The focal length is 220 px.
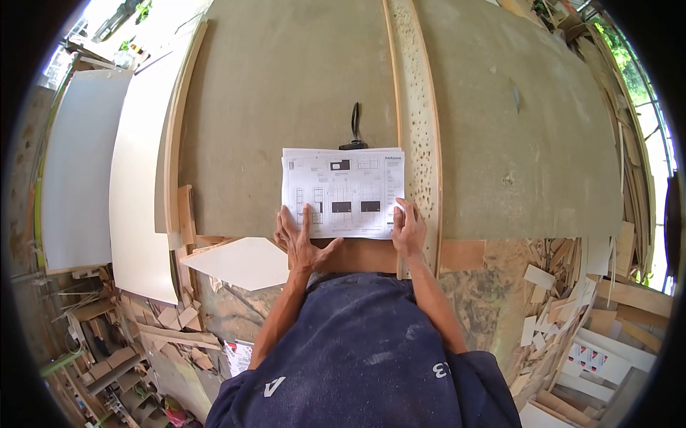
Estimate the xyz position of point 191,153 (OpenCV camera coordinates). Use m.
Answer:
(-0.498, -0.237, 0.562)

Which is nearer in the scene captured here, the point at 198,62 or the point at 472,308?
the point at 198,62

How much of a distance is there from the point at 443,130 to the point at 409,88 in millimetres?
153

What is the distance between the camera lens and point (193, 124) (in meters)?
0.551

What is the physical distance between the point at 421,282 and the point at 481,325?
4.479ft

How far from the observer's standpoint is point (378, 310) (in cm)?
40.4

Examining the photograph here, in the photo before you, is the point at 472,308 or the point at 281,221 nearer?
the point at 281,221

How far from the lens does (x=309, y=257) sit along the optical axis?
525mm

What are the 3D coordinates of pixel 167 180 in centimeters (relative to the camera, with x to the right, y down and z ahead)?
(-54.5, -14.2, 50.5)

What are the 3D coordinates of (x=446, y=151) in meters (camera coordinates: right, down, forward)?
(0.284, -0.209, 0.542)

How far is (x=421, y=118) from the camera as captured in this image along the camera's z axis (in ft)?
1.716

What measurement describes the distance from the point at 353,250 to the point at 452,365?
384 mm

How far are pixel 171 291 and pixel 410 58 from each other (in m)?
1.962

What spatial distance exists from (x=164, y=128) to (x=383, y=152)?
737mm

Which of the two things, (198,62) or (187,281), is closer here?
(198,62)

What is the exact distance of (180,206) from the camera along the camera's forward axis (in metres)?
0.552

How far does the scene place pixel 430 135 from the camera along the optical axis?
0.526m

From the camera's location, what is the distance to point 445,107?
530mm

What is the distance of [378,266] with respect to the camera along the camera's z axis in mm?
579

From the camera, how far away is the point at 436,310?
0.416m

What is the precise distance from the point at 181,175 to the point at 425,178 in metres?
0.756
